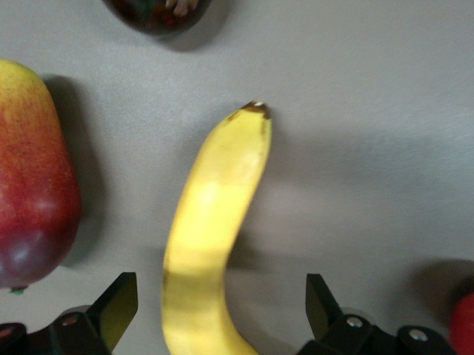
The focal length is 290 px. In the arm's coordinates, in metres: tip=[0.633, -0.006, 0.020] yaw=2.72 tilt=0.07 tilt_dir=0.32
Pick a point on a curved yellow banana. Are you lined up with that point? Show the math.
Curved yellow banana: pixel (210, 237)
Going straight down, the gripper lands at: (221, 289)
Error right in the picture ~ -0.002 m
Error up in the picture ~ 0.034 m
Picture right, in the arm's axes = (cos(yaw), sin(yaw)) = (cos(2.72), sin(2.72)) = (-0.912, 0.409)
Picture up, in the arm's axes = (-sin(yaw), cos(yaw)) = (-0.409, -0.912)
Move = error right * picture right + error up * picture up = -0.002 * (-0.912, 0.409) + 0.034 * (-0.409, -0.912) = (-0.012, -0.032) m
New position = tip + move = (0.633, -0.006) + (-0.012, -0.032) = (0.621, -0.038) m
Distance to move = sqrt((-0.012)**2 + (-0.032)**2) = 0.034 m
Lined up (within 0.02 m)? 0.034 >= 0.02, so no
